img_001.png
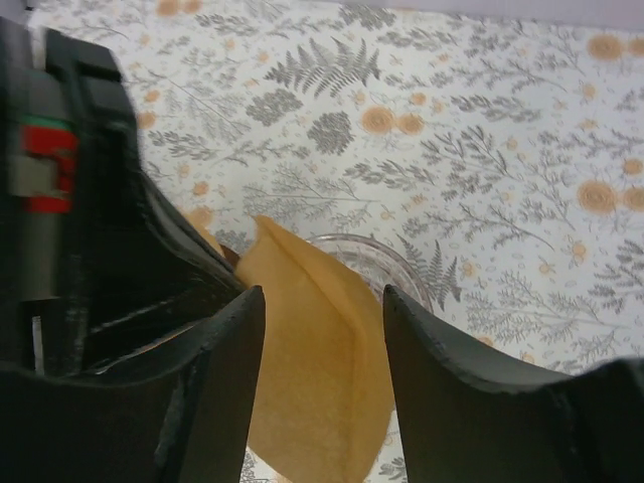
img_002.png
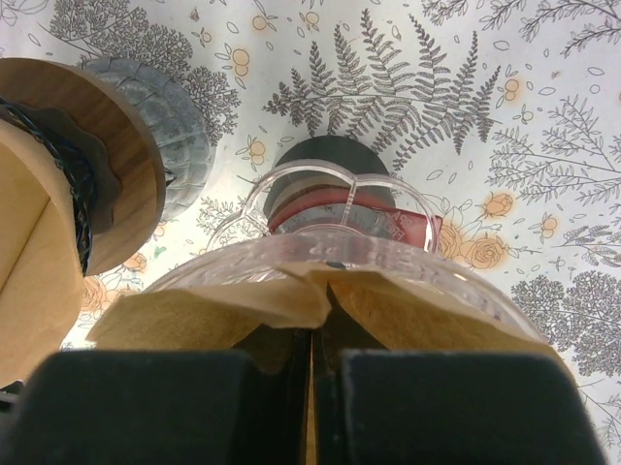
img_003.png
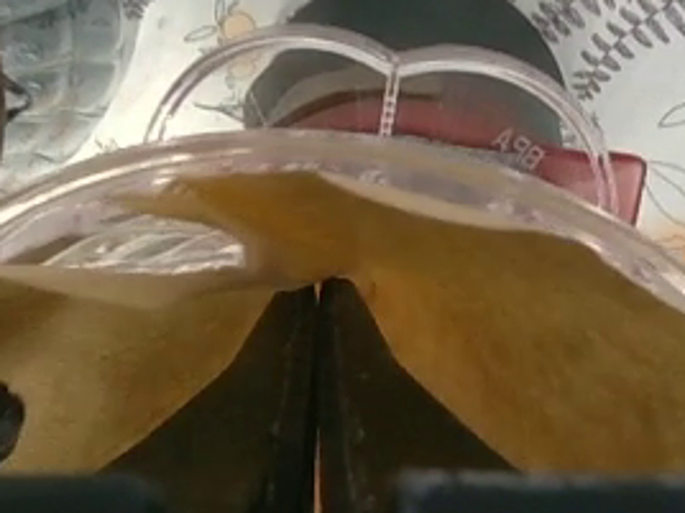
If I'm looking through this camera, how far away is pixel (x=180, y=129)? Seen from the camera, pixel (x=180, y=129) lies at a depth of 299 mm.
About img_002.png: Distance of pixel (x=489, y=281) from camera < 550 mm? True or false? True.
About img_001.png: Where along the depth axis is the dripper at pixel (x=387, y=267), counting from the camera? From where the picture was taken, the dripper at pixel (x=387, y=267) is about 436 mm away.
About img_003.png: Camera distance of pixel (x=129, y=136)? The distance between the lens and pixel (x=129, y=136) is 302 mm.
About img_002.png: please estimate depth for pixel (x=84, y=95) Looking through the camera, pixel (x=84, y=95) is about 157 mm away.
